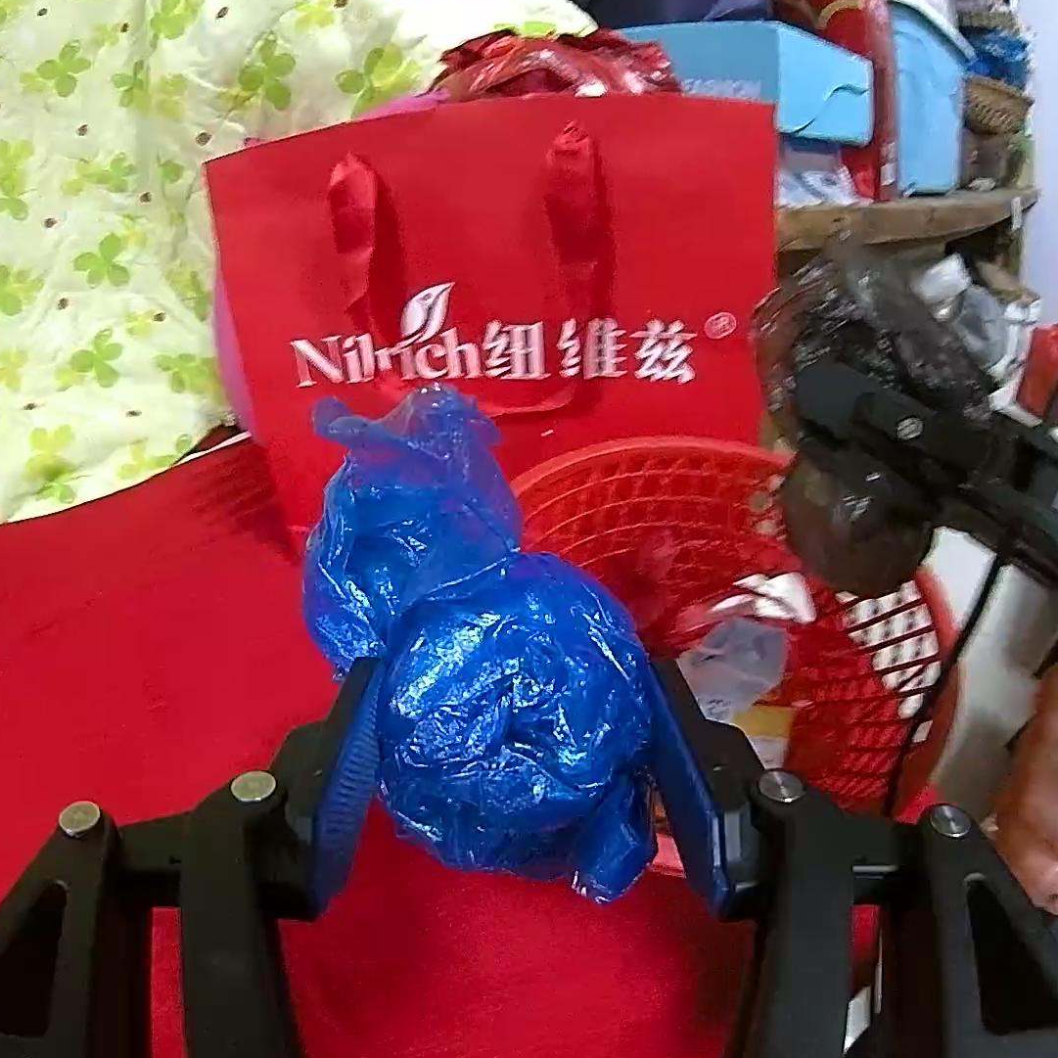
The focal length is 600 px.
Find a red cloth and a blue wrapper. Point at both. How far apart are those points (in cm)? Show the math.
Red cloth: pixel (120, 652), depth ≈ 43.4 cm
Blue wrapper: pixel (512, 696), depth ≈ 10.2 cm
Offset across the image ≈ 34.8 cm
Depth offset = 43.4 − 10.2 = 33.2 cm
Straight-line distance = √(offset across the image² + depth offset²) = √(34.8² + 33.2²) = 48.1 cm
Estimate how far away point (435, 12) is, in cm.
44.7
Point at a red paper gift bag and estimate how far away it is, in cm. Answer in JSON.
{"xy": [567, 259], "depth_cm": 30.9}
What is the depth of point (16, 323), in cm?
68.7
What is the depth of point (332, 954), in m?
0.24
